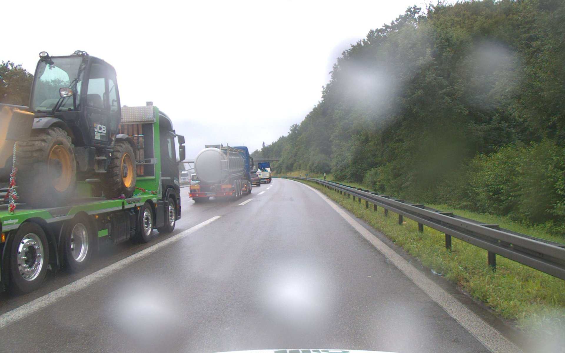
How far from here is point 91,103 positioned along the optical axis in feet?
29.7

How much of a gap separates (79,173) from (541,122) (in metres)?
13.2

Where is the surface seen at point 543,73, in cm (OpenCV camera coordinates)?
(735, -273, 1360)

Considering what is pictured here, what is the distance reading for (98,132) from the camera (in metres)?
8.50

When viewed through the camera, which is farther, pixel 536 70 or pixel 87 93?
pixel 536 70

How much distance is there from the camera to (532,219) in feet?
53.6

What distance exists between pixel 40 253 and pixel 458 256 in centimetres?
620

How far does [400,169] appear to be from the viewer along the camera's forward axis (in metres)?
34.0

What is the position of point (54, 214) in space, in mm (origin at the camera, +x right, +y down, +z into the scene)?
(-3247, 543, 6627)

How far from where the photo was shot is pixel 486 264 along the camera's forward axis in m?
7.09

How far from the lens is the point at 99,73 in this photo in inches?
364

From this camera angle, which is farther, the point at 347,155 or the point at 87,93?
the point at 347,155

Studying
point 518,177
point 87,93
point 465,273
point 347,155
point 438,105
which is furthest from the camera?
point 347,155

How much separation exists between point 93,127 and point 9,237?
3.89m

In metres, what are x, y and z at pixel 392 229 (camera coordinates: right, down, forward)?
(2.45, 1.23, 11.05)

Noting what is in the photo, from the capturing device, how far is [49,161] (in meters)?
6.98

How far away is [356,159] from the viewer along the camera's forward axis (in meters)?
58.3

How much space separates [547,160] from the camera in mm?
14977

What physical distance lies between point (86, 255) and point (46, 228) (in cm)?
65

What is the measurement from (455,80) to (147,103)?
65.5ft

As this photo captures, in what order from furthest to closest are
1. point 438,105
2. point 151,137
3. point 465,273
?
point 438,105 → point 151,137 → point 465,273

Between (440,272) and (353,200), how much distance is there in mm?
14589

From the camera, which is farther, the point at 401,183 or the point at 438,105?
the point at 401,183
